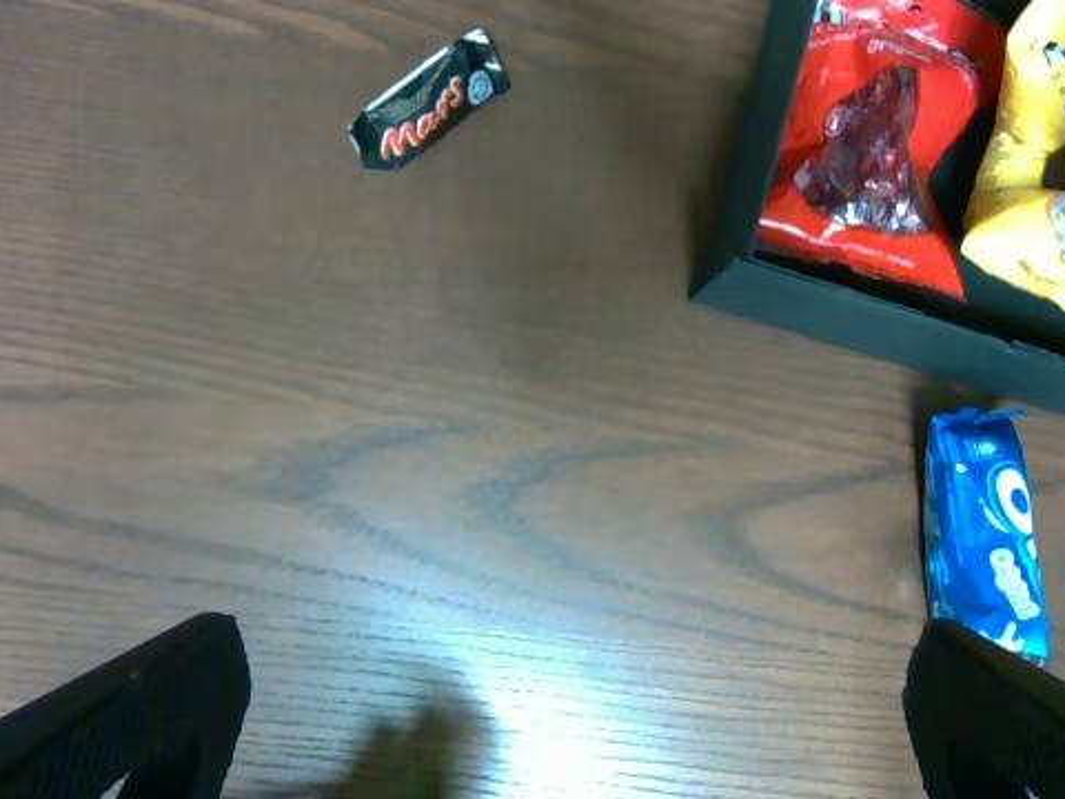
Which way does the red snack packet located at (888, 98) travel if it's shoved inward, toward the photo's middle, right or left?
left
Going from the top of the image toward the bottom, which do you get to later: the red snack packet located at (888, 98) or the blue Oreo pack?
the blue Oreo pack
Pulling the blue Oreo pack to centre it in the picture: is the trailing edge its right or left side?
right
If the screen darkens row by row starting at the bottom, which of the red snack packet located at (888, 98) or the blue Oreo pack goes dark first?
the blue Oreo pack
